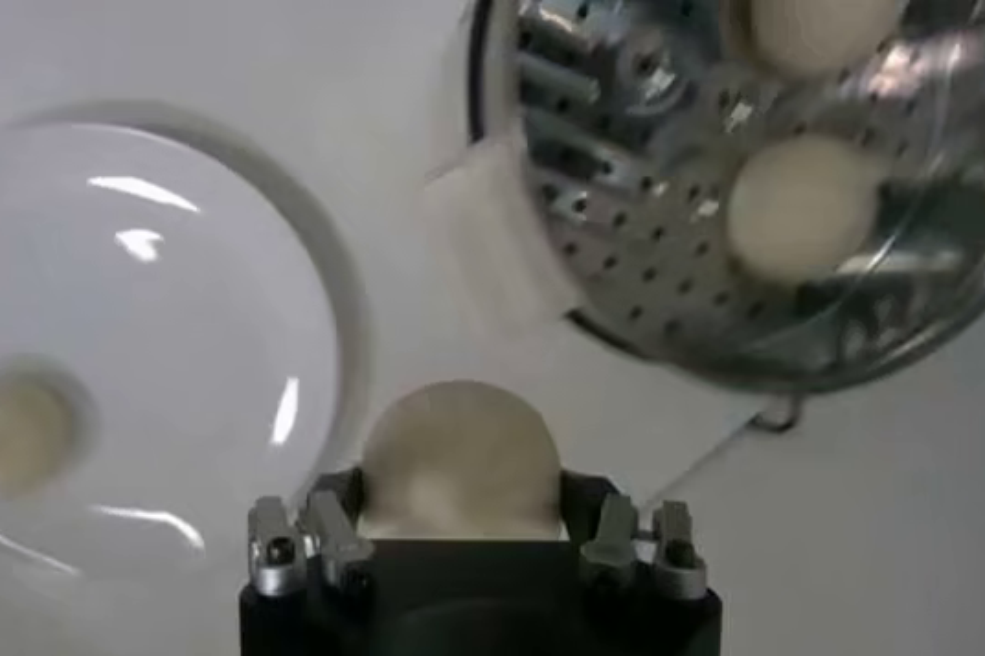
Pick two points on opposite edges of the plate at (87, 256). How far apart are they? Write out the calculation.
True size ~ 31.9 cm
Edge pixels: (7, 550), (185, 146)
Apparent size = sqrt((185 - 7)**2 + (550 - 146)**2) = 441 px
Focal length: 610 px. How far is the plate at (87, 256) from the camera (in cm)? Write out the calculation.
Distance from the camera = focal length * true size / apparent size = 610 * 31.9 / 441 = 44.1 cm
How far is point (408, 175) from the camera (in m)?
0.46
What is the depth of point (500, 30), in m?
0.27
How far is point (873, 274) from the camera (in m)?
0.34
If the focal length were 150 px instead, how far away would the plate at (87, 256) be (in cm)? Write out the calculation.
Distance from the camera = focal length * true size / apparent size = 150 * 31.9 / 441 = 10.9 cm
